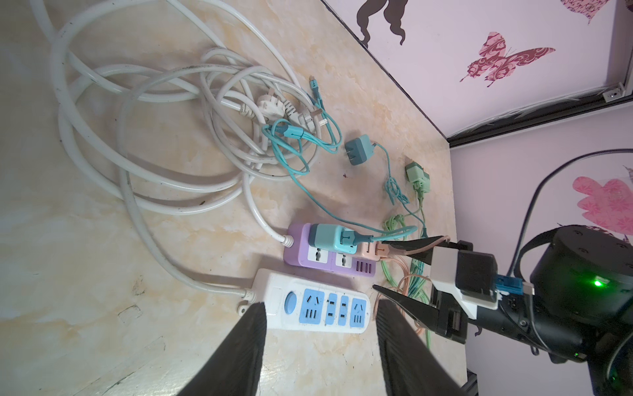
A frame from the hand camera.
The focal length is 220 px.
<question>Suppose the white power strip were placed in the dark teal charger's spot. Would it appear larger in the camera image than it does now?</question>
<answer>no</answer>
<question>Annotating this image, I draw a line starting at the dark teal charger and ending at the gripper. Does it head left or right?</question>
<answer>left</answer>
<question>Judged from the camera's view, is the sentence 'the white power strip is not on the gripper's right' true or false?</question>
<answer>true</answer>
